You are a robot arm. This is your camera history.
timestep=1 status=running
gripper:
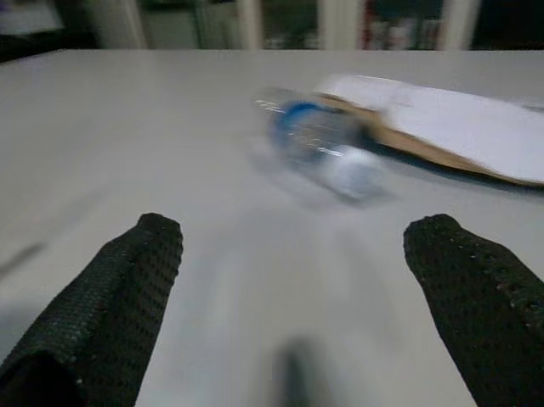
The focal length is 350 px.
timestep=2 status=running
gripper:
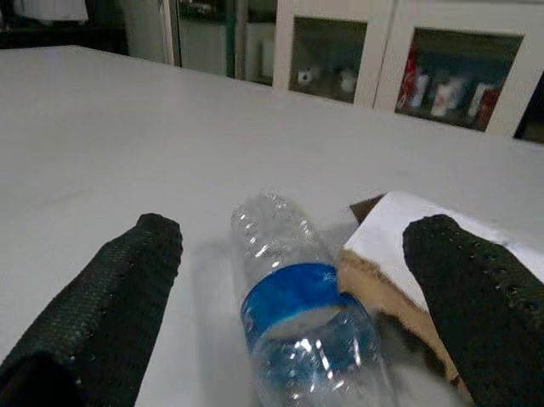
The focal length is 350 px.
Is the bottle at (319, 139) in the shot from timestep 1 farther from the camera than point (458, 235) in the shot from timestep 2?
yes
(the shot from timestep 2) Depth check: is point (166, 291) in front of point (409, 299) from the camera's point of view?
yes
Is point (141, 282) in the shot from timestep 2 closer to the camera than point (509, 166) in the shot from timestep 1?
yes
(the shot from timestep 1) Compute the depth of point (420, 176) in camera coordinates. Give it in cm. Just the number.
26.6
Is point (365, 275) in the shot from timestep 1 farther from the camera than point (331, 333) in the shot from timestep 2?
yes
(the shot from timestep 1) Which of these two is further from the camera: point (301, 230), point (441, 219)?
point (301, 230)
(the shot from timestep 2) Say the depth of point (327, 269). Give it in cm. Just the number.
14.2
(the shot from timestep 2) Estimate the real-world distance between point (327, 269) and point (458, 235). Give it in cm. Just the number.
6.7
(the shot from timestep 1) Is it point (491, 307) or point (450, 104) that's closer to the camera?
point (491, 307)
